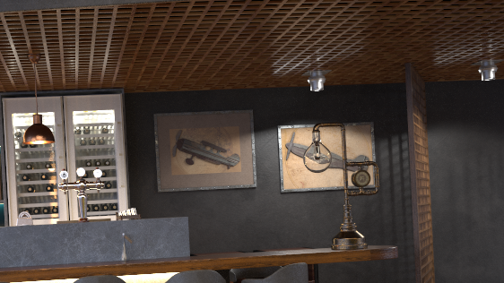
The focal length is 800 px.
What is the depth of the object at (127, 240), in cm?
592.1
